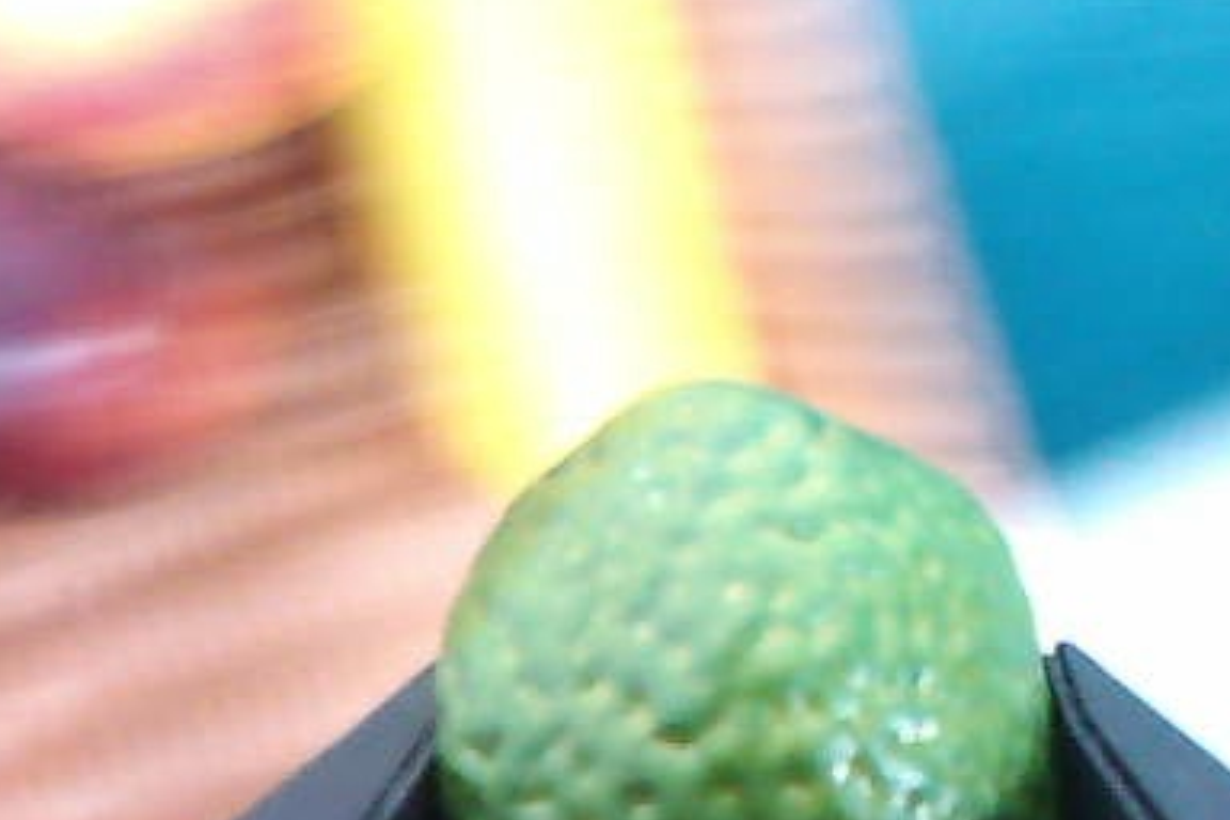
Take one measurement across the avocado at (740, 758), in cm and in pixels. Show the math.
Actual span ≈ 4.3 cm
Edges: (443, 787), (1055, 728)
Apparent span = √((1055 - 443)² + (787 - 728)²) = 615 px
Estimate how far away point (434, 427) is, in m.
0.288
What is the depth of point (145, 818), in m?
0.266
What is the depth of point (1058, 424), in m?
0.316
